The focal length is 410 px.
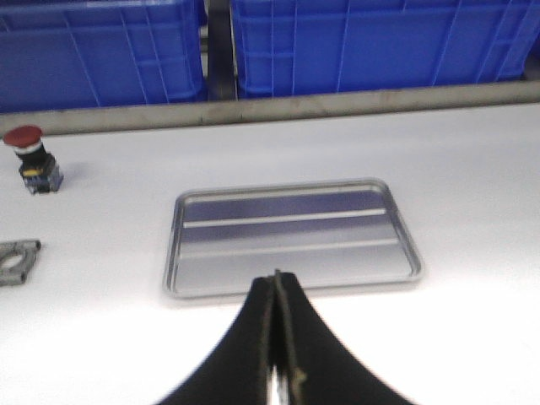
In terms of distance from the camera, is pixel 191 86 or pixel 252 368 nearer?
pixel 252 368

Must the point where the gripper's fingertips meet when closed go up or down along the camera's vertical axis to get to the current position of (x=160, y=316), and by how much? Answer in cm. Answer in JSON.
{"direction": "down", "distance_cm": 7.5}

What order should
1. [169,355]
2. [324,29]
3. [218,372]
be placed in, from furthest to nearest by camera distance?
1. [324,29]
2. [169,355]
3. [218,372]

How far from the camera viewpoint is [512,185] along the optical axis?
0.475m

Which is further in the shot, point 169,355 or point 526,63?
point 526,63

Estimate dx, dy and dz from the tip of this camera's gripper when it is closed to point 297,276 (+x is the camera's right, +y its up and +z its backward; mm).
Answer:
(25, -45, -267)

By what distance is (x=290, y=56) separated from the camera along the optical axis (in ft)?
1.787

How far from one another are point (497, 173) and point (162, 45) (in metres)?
0.432

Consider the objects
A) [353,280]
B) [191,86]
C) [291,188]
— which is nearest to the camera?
[353,280]

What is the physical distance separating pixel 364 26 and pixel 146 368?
1.475 feet

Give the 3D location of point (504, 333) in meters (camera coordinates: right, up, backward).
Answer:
(0.192, -0.114, -0.339)

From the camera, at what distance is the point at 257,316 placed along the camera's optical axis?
89 millimetres

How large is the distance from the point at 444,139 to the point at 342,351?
0.527m

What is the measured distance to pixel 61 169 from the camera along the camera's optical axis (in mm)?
525

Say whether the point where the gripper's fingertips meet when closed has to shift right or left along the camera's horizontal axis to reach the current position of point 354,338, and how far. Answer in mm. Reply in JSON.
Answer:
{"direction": "right", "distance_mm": 68}

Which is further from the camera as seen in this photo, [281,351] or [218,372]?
[281,351]

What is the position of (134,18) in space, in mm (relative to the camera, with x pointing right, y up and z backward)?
(-155, 203, -489)

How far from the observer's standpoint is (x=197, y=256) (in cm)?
40.6

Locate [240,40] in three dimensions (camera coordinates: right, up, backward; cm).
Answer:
(-3.5, 19.7, -53.9)

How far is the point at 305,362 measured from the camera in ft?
0.239

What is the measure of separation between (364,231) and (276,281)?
0.329 m

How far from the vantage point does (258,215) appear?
446mm

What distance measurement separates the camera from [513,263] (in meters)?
0.394

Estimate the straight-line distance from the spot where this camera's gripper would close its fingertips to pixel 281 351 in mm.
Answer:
25

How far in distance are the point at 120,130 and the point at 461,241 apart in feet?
1.520

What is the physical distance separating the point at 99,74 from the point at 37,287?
0.286 meters

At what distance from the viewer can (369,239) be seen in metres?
0.416
